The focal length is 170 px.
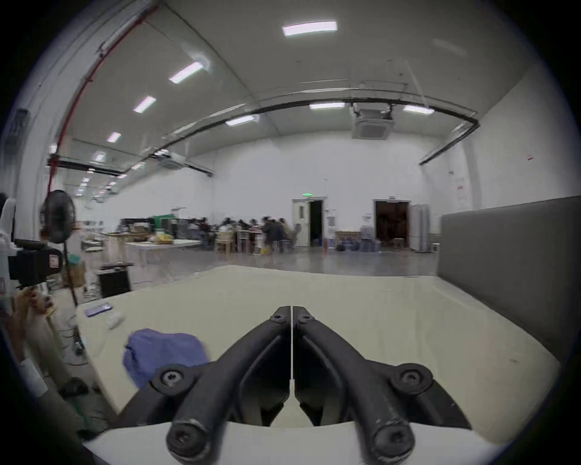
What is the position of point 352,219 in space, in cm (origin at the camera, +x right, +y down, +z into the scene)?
(255.2, -55.2, 681.1)

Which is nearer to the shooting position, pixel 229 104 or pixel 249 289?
pixel 249 289

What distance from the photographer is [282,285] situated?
1152 mm

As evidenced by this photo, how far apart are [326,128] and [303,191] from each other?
310.0cm

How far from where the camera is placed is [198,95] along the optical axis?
3.94 metres

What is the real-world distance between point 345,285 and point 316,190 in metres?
6.43

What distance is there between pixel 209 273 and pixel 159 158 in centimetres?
651.8

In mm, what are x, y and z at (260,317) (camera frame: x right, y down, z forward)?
(-134, 383, 710)

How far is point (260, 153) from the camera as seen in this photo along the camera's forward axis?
304.21 inches

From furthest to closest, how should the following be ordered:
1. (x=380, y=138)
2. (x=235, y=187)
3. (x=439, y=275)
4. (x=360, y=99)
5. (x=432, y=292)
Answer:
(x=235, y=187) > (x=380, y=138) > (x=360, y=99) > (x=439, y=275) > (x=432, y=292)

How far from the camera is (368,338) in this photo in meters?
0.52

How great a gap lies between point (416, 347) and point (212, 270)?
5.128ft

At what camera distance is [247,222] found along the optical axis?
26.272 ft

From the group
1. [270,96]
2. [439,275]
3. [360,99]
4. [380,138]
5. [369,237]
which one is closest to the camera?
[439,275]

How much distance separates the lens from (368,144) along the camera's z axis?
21.125 feet

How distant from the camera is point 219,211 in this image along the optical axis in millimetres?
8391

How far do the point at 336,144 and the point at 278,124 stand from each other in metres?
2.71

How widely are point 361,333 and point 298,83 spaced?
19.541ft

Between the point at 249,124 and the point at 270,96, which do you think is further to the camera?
the point at 249,124

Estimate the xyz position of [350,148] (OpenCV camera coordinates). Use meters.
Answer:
(2.648, -3.700, 6.659)

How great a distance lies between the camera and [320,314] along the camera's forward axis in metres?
0.73

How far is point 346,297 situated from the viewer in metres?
0.92
